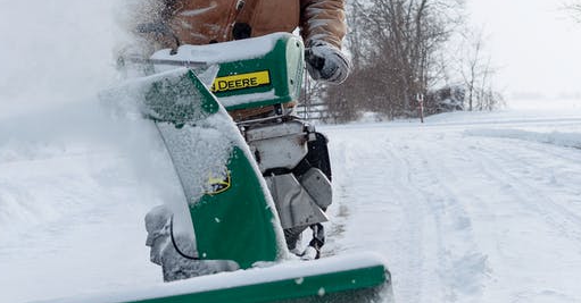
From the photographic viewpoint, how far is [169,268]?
227 cm

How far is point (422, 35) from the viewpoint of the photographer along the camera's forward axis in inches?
1670

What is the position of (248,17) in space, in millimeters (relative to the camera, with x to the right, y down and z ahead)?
(-174, -553, 3089)

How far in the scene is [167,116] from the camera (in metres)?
2.10

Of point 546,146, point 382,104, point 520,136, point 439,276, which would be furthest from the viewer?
point 382,104

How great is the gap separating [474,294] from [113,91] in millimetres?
2195

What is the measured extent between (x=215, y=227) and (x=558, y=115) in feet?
107

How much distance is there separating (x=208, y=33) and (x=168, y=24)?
18 centimetres

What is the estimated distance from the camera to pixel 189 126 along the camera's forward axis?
2075 mm

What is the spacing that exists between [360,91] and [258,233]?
42750mm

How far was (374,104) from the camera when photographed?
146ft

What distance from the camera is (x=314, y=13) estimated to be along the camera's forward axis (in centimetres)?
326

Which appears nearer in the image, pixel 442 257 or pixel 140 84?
pixel 140 84

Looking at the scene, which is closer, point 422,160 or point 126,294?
point 126,294

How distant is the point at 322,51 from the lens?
115 inches

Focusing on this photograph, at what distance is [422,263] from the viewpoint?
437 cm

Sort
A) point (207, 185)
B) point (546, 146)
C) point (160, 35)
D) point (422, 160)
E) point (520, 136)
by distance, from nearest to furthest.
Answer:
point (207, 185), point (160, 35), point (422, 160), point (546, 146), point (520, 136)

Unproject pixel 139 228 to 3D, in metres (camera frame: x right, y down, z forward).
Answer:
(-1.14, 0.57, 5.88)

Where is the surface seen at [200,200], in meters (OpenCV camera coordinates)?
(-0.24, 0.13, 2.08)

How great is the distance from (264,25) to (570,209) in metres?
3.77

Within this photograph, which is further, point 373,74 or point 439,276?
point 373,74

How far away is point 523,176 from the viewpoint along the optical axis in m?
8.36

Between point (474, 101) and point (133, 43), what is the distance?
45835 mm
